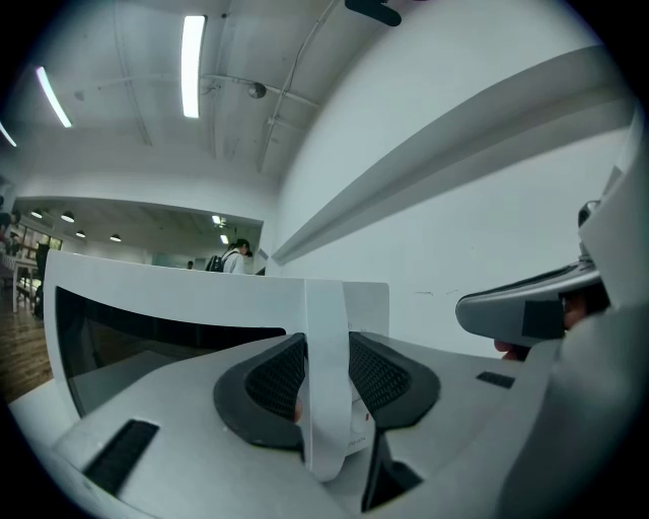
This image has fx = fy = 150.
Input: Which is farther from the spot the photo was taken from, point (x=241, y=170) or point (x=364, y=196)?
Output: point (x=241, y=170)
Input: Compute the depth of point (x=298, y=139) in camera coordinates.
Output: 1.88 m
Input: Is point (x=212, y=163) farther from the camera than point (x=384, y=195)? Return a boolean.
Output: true
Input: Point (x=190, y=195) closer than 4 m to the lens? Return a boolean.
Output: true
